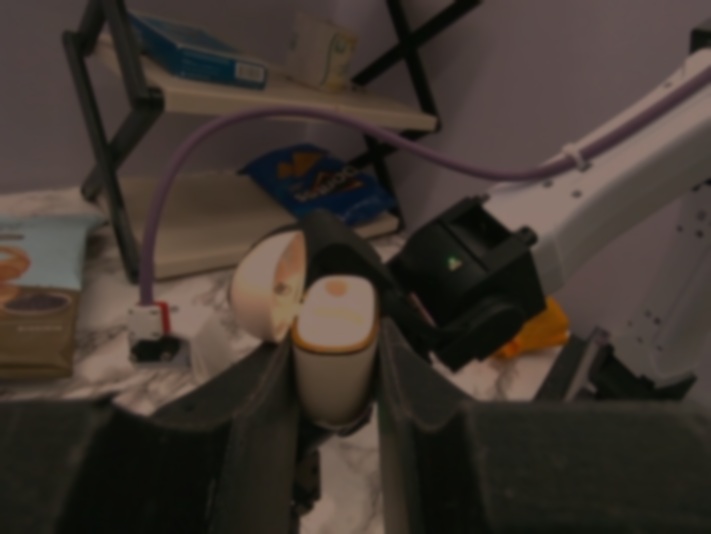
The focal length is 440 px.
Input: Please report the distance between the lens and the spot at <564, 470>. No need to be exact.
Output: I'd say 0.03 metres.
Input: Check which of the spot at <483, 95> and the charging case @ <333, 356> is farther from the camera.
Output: the spot at <483, 95>
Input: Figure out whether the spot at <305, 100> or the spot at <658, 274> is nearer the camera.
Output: The spot at <658, 274> is closest.
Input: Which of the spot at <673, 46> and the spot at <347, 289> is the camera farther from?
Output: The spot at <673, 46>, by depth.
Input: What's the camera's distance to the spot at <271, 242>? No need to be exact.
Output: Somewhere near 0.12 metres.
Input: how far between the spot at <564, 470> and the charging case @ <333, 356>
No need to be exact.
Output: I'd say 0.08 metres.
